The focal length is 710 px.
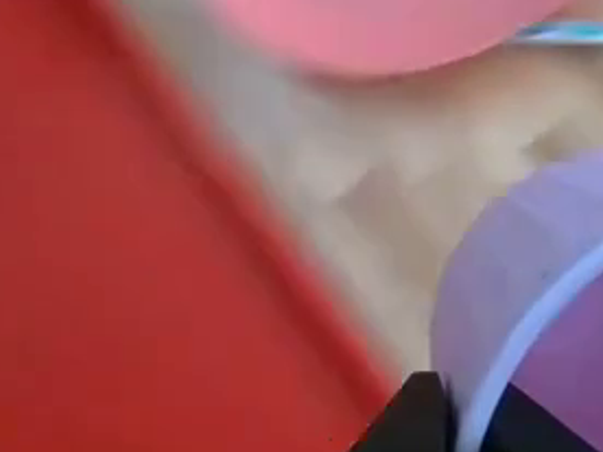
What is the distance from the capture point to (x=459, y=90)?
14.11 inches

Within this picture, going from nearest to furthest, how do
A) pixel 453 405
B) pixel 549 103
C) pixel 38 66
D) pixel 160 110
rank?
pixel 453 405 → pixel 549 103 → pixel 160 110 → pixel 38 66

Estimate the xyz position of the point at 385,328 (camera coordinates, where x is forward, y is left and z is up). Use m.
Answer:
(0.357, -0.044, -0.052)

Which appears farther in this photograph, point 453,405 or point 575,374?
point 575,374

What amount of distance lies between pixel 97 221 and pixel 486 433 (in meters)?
0.382

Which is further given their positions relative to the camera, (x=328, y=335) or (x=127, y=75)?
(x=127, y=75)

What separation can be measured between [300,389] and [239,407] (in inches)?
1.45

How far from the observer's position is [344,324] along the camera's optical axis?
34.5cm

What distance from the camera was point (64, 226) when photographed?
1.454 ft

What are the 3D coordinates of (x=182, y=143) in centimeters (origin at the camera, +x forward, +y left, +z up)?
(41.9, 6.6, 4.6)

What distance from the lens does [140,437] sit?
40.1 centimetres

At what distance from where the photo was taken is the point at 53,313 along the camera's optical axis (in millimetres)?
437

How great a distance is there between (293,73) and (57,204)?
0.166 meters

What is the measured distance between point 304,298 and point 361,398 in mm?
60

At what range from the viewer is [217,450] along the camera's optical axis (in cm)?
38.1

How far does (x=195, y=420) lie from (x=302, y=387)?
2.59 inches

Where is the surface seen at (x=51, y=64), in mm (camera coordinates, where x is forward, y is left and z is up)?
(464, 152, 98)

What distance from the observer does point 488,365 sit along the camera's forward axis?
0.080 m

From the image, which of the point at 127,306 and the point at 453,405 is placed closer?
the point at 453,405

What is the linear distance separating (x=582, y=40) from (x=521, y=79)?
0.110 ft

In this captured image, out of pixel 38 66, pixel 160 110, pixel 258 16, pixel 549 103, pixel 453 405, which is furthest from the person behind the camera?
pixel 38 66

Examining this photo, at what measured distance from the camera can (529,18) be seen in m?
0.335

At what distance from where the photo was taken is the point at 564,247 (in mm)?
86
